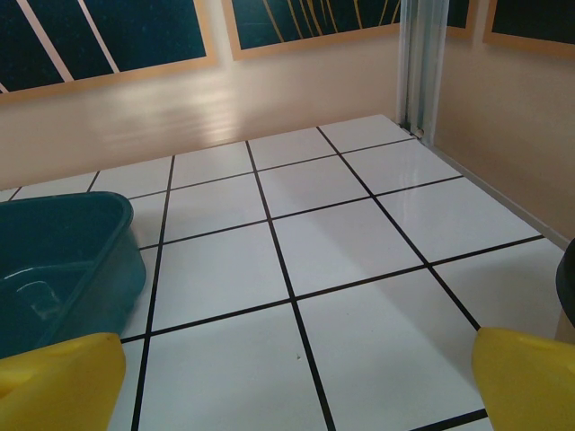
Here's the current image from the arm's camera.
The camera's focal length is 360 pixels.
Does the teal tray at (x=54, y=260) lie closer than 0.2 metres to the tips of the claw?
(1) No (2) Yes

1

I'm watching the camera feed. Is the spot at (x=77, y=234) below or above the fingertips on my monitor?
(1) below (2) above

2

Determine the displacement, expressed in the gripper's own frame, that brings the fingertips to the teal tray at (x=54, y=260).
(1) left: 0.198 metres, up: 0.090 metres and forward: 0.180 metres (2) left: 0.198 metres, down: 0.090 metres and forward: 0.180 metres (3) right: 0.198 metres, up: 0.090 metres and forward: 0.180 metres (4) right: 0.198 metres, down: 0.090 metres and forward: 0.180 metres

2

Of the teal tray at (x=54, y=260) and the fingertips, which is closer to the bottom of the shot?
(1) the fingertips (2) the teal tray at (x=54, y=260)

1

